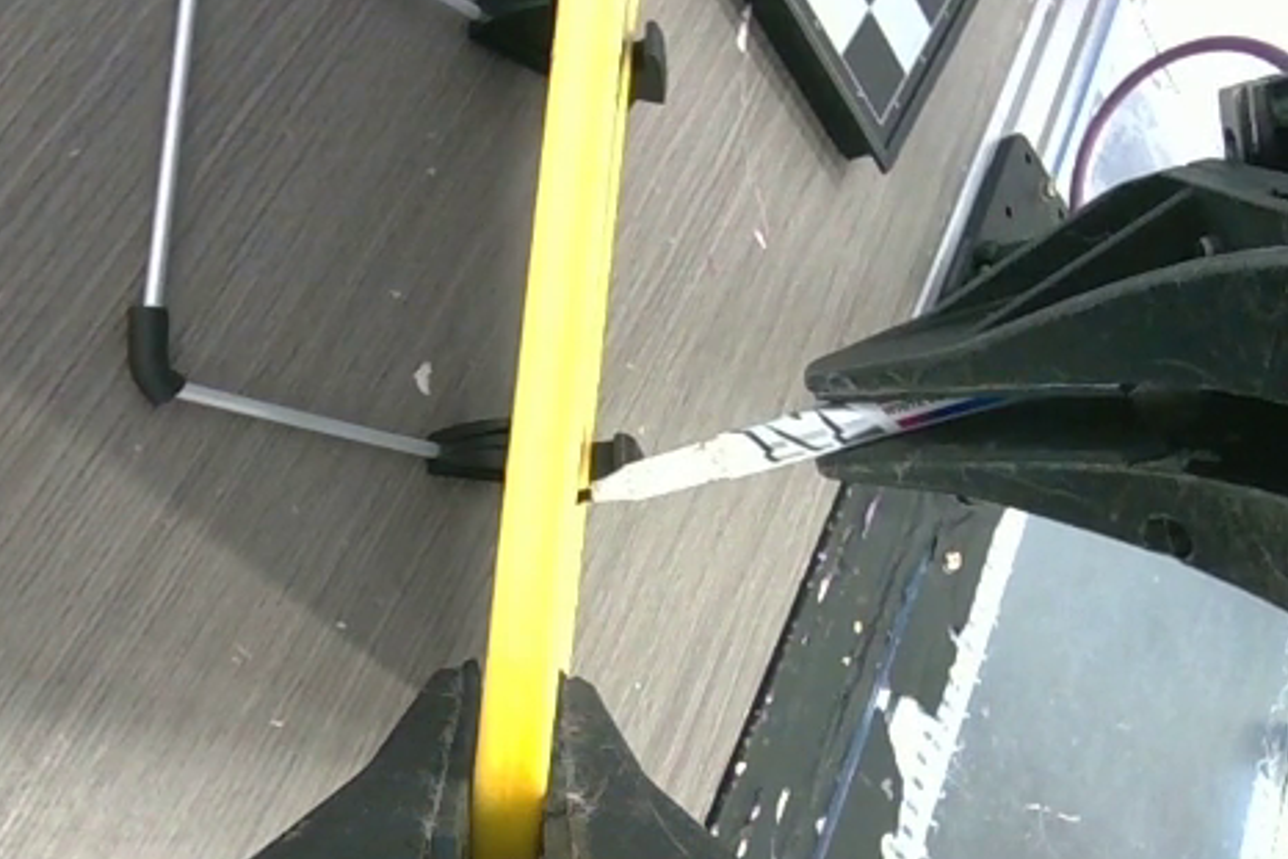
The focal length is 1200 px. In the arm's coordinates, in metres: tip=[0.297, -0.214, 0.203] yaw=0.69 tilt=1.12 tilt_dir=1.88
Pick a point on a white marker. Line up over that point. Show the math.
White marker: pixel (808, 435)
Spot straight below the gripper: (42, 696)
Error right in the picture ≈ 0.106 m
Error up in the picture ≈ 0.055 m
Picture right, in the arm's axes = (cos(yaw), sin(yaw)) = (cos(0.69), sin(0.69)) = (0.771, 0.637)
Picture up, in the arm's axes = (-sin(yaw), cos(yaw)) = (-0.637, 0.771)
Move = error right × picture right + error up × picture up = 0.106 × (0.771, 0.637) + 0.055 × (-0.637, 0.771) = (0.047, 0.110) m
Goal = tip + move = (0.297, -0.214) + (0.047, 0.110) = (0.344, -0.104) m
Length of the move = √(0.047² + 0.110²) = 0.120 m
Lined up already (within 0.02 m)? 0.120 ≥ 0.02, so no
